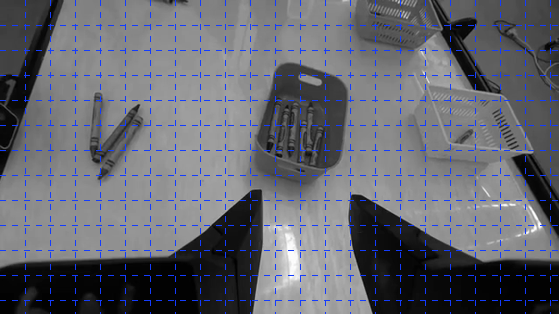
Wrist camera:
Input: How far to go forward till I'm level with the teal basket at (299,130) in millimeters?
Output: 297 mm more.
